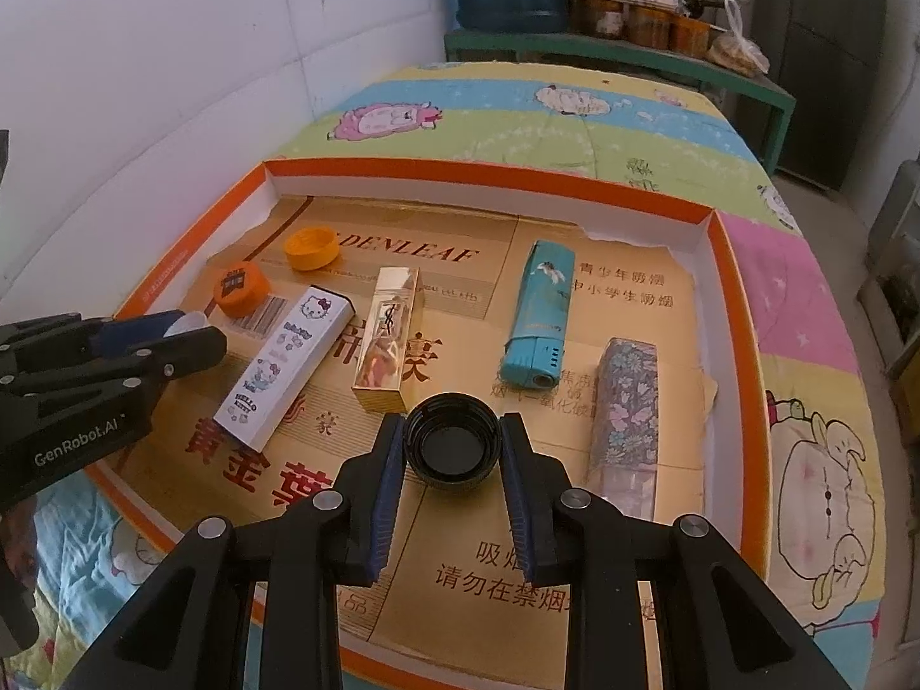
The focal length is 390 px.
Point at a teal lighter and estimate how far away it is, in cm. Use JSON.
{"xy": [537, 321], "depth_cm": 15.4}
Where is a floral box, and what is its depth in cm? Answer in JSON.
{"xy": [628, 416], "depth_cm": 11.9}
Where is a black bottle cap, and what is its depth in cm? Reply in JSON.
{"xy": [453, 451], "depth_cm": 12.2}
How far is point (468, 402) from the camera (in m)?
0.124
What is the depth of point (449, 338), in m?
0.167
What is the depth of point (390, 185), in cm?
23.4
